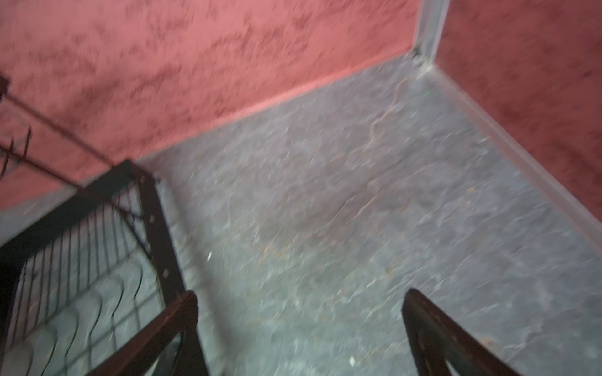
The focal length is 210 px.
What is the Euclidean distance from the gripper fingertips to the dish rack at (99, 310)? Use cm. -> Approx. 41.5 cm.
